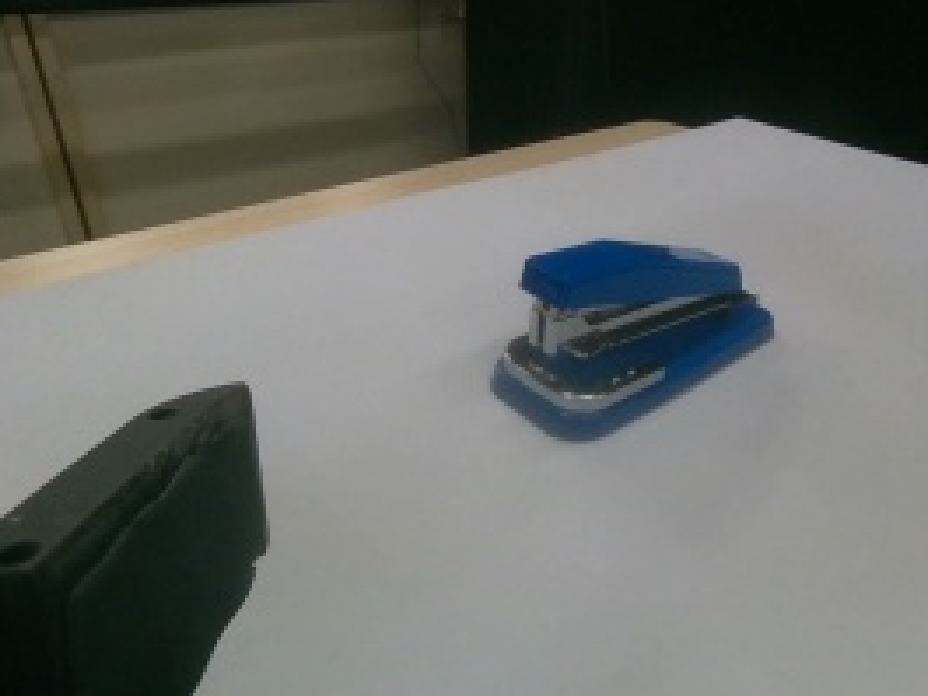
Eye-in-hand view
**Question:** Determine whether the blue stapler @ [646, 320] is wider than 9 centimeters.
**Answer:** no

